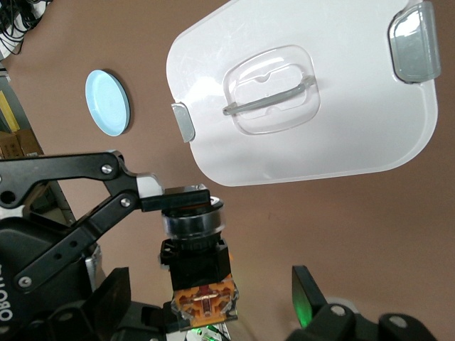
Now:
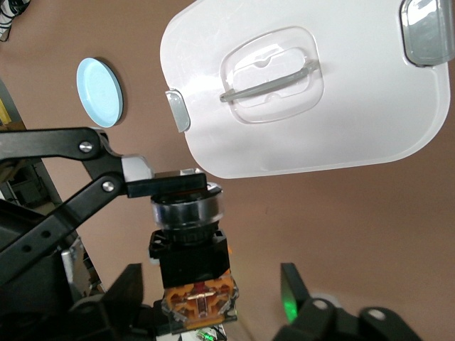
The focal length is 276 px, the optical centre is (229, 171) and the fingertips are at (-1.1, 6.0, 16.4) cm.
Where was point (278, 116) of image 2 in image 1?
[278, 127]
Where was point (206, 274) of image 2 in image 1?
[210, 278]
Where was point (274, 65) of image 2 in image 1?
[273, 80]
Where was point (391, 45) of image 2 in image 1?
[381, 64]
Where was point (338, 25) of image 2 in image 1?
[332, 44]
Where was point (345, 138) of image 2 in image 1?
[341, 149]
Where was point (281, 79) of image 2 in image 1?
[280, 94]
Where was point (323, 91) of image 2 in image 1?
[320, 104]
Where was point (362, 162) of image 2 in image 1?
[359, 171]
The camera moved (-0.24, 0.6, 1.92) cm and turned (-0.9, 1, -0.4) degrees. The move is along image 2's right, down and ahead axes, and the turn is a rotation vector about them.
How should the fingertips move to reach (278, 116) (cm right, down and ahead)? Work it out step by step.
Same point in image 1: (278, 127)
Lens distortion: small
With the camera's turn undone = (278, 127) rotated by (0.9, -1, 0.4) degrees = (273, 123)
Shift in y = 123 − 116 = 7 px, too small to triangulate
Estimated depth ≈ 34.0 cm
Right of the camera = (x − centre x) × depth ÷ focal length = (278 − 229) × 34.0 ÷ 276 = 6.0 cm
Down from the camera = (y − centre y) × depth ÷ focal length = (116 − 171) × 34.0 ÷ 276 = -6.8 cm
Offset = (right, down, depth) − fingertips = (6.0, -6.8, 34.0) − (-1.1, 6.0, 16.4) = (7.1, -12.8, 17.6) cm
Between the fingers? no
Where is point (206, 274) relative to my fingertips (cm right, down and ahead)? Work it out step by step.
Same point in image 1: (210, 278)
Lens distortion: small
With the camera's turn undone = (210, 278) rotated by (0.9, -1, 0.4) degrees = (205, 273)
Shift in x = 205 − 206 = -1 px, too small to triangulate
Estimated depth ≈ 12.6 cm
Right of the camera = (x − centre x) × depth ÷ focal length = (206 − 229) × 12.6 ÷ 276 = -1.1 cm
Down from the camera = (y − centre y) × depth ÷ focal length = (274 − 171) × 12.6 ÷ 276 = 4.7 cm
Offset = (right, down, depth) − fingertips = (-1.1, 4.7, 12.6) − (-1.1, 6.0, 16.4) = (0.0, -1.3, -3.8) cm
Between the fingers? maybe
